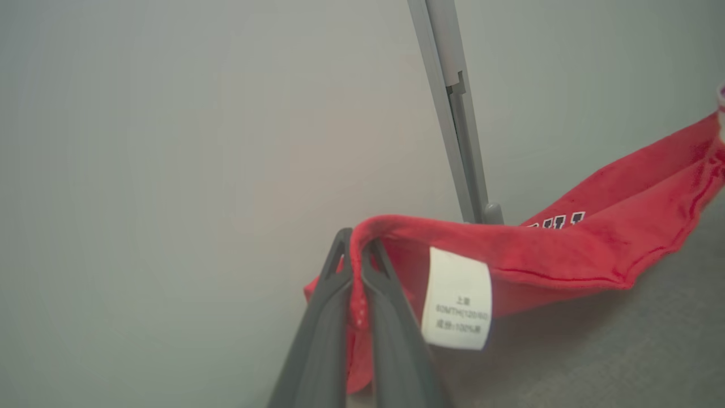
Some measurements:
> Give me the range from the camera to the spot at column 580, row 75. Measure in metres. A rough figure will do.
I'd estimate 0.52 metres.
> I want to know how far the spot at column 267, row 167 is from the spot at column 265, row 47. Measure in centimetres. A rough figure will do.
Roughly 14 centimetres.
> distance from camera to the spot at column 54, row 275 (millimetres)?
About 295 millimetres.
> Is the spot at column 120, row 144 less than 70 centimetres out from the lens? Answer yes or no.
yes
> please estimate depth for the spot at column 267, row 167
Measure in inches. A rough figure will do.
Estimated at 14 inches.
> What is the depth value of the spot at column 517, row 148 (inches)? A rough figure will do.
I'd estimate 21 inches.
